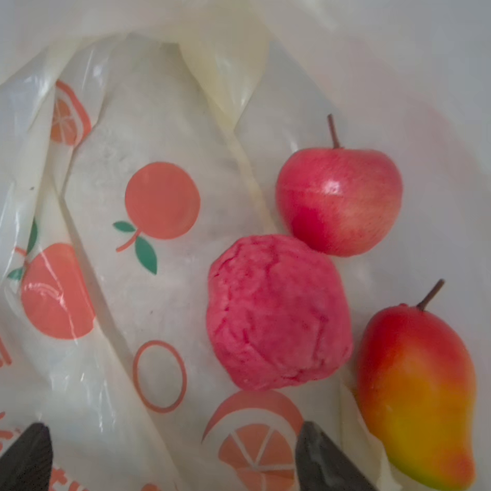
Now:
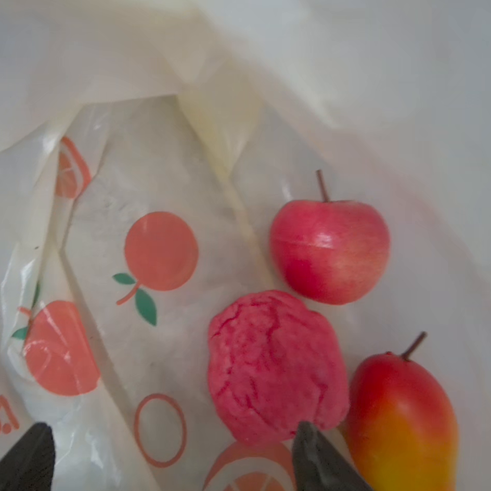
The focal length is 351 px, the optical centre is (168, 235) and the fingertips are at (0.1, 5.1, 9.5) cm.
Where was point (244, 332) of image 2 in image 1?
[243, 268]
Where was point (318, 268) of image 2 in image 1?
[326, 216]
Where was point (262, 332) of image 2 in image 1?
[261, 267]
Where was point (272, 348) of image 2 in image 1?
[271, 282]
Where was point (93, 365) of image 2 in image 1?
[90, 310]
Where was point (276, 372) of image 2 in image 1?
[274, 305]
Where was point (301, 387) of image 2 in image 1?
[300, 320]
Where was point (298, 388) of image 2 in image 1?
[297, 321]
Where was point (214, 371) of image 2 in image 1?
[212, 311]
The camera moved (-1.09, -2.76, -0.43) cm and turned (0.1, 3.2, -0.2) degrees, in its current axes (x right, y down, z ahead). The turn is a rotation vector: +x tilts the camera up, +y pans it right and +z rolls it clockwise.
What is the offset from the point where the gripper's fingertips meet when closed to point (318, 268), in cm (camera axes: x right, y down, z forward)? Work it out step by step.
In image 1: (326, 216)
Lens distortion: small
Corrected for the turn = (326, 216) rotated by (-0.1, -3.2, 0.2) degrees = (303, 218)
Disparity in y = 218 − 268 = -50 px
Pixels from centre = 218 − 235 = -17 px
Depth = (focal length × move down − pixels from centre × move ahead) ÷ disparity = (351 × (-2.76) − (-17) × (-0.43)) ÷ (-50) = (-968.76 − 7.31) ÷ (-50) = -976.07 ÷ (-50) = 19.5 cm
Right of the camera = (x − centre x) × depth ÷ focal length = (318 − 168) × 19.5 ÷ 351 = 8.3 cm
Down from the camera = (y − centre y) × depth ÷ focal length = (268 − 235) × 19.5 ÷ 351 = 1.8 cm
From the fingertips = (right, down, depth) − fingertips = (8.3, 1.8, 19.5) − (0.1, 5.1, 9.5) = (8.2, -3.3, 10.0) cm
Between the fingers? no
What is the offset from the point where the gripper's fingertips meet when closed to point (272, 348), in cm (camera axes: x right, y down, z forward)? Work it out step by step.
In image 1: (271, 282)
Lens distortion: small
Corrected for the turn = (271, 282) rotated by (-0.1, -3.2, 0.2) degrees = (250, 282)
Disparity in y = 282 − 348 = -66 px
Pixels from centre = 282 − 235 = 47 px
Depth = (focal length × move down − pixels from centre × move ahead) ÷ disparity = (351 × (-2.76) − 47 × (-0.43)) ÷ (-66) = (-968.76 − (-20.21)) ÷ (-66) = -948.55 ÷ (-66) = 14.4 cm
Right of the camera ≈ 4.3 cm
Down from the camera ≈ 4.3 cm
From the fingertips = (right, down, depth) − fingertips = (4.3, 4.3, 14.4) − (0.1, 5.1, 9.5) = (4.2, -0.8, 4.9) cm
Between the fingers? no
